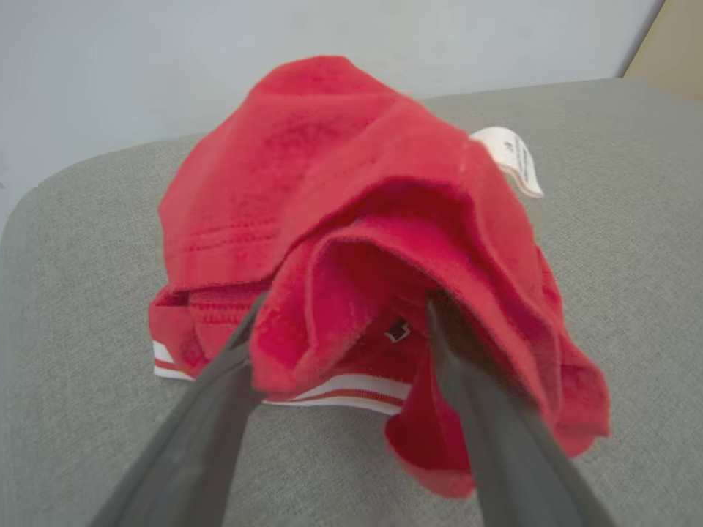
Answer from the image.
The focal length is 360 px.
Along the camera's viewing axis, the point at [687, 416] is 5.0in out.
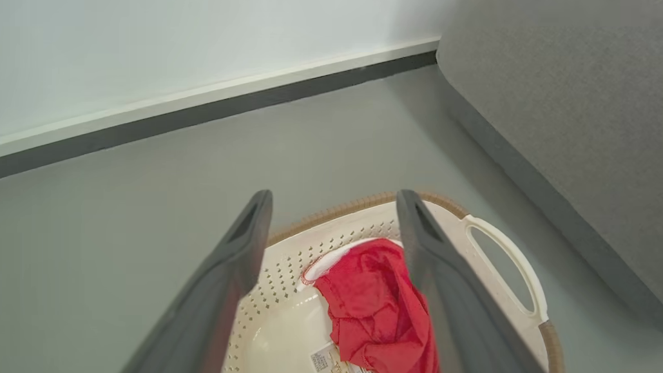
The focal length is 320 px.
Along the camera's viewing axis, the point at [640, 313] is 14.2in out.
